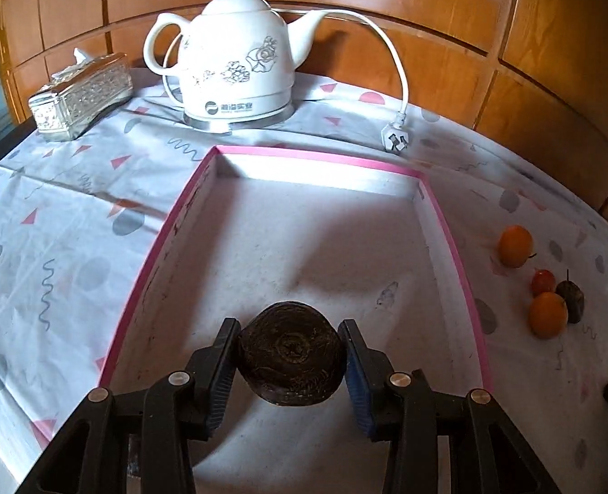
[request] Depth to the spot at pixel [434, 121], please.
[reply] Around 356 mm
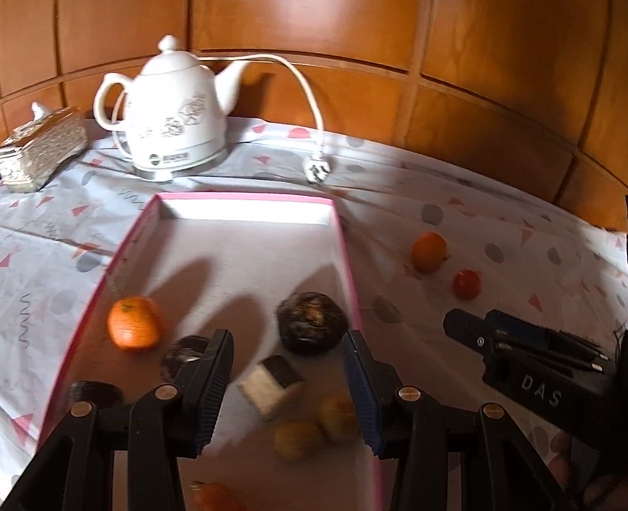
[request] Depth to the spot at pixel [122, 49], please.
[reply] Around 380 mm
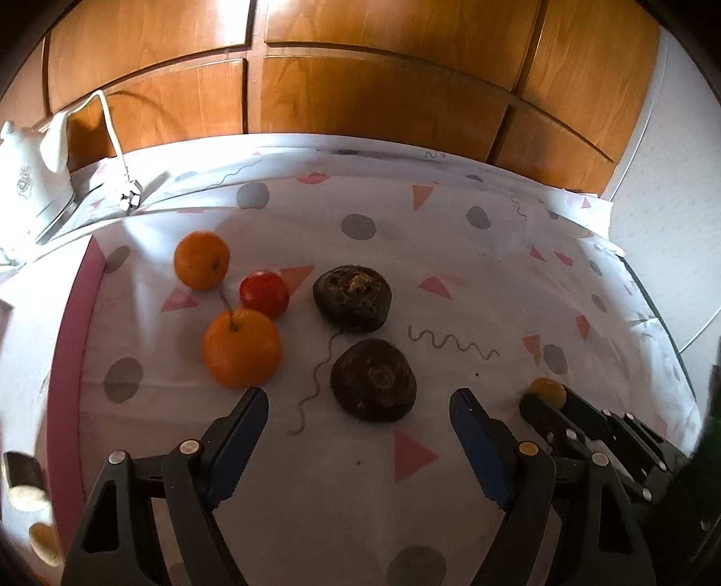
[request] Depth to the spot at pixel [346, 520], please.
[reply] Around 101 mm
